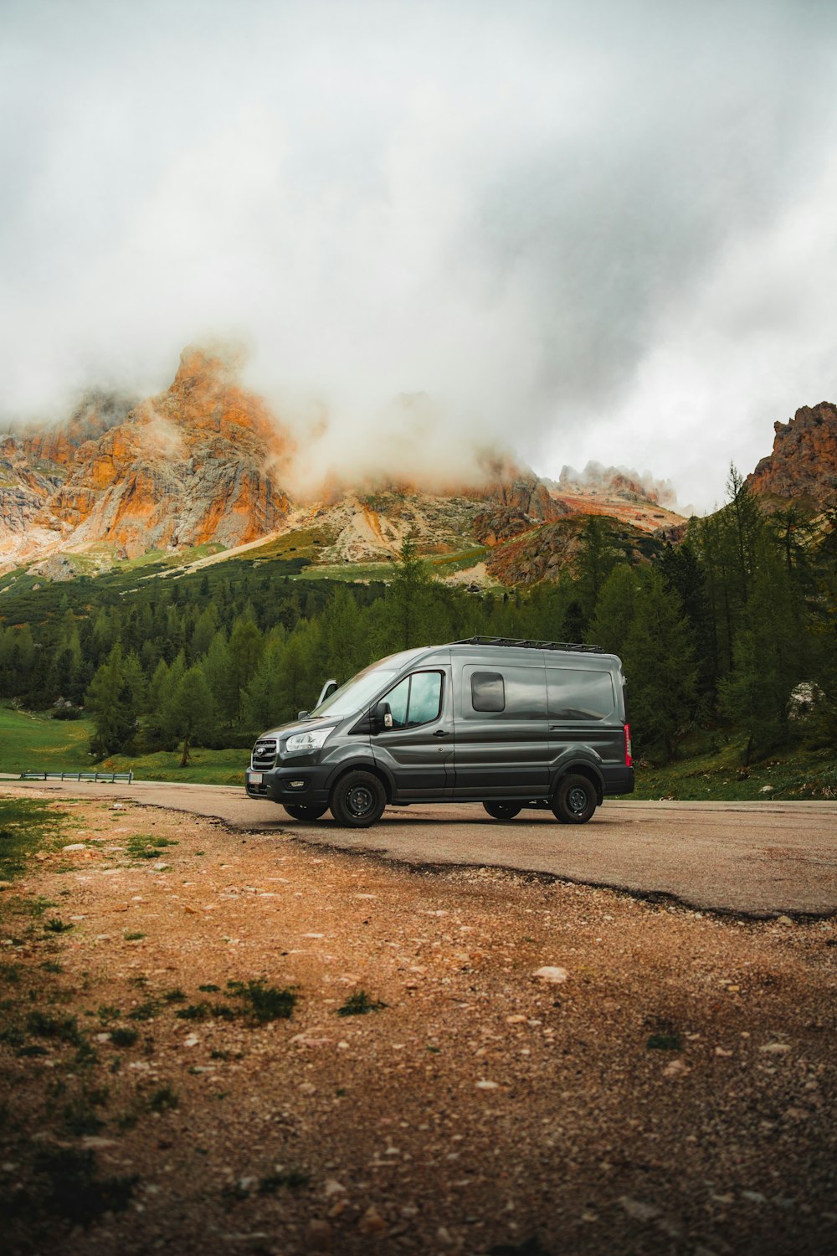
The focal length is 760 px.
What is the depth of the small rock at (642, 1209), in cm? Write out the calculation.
Edges: (618, 1200), (661, 1214)
Actual size ~ 13.4 cm
Apparent size = sqrt((661 - 618)**2 + (1214 - 1200)**2) = 45 px
Depth = focal length * actual size / apparent size = 760 * 13.4 / 45 = 226.3 cm
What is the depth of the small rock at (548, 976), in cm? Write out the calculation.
Edges: (532, 973), (568, 976)
Actual size ~ 21.4 cm
Apparent size = sqrt((568 - 532)**2 + (976 - 973)**2) = 36 px
Depth = focal length * actual size / apparent size = 760 * 21.4 / 36 = 451.8 cm
